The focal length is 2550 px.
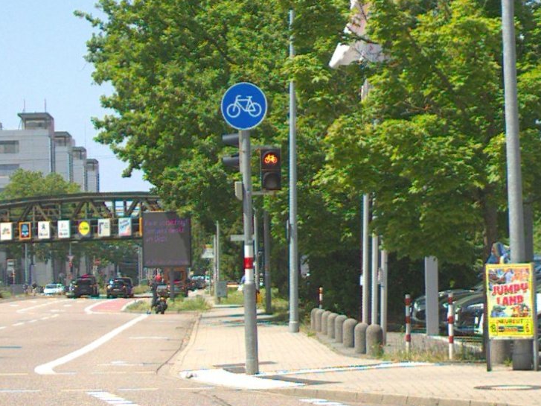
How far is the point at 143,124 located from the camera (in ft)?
255

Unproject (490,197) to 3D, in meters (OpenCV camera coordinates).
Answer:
(3.02, -0.07, 35.06)

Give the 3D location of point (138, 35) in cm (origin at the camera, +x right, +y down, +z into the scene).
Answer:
(-353, -446, 6859)

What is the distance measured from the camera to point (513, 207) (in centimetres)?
3450

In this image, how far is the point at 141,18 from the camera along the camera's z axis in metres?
66.9

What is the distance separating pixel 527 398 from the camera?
25.2m

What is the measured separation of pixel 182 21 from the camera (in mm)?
68051

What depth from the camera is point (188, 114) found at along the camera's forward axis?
220 ft

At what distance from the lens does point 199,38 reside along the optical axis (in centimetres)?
6513

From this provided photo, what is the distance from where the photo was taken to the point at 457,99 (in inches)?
1345

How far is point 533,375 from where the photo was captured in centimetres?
2878

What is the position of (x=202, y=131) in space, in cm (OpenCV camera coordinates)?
(-184, -191, 6835)
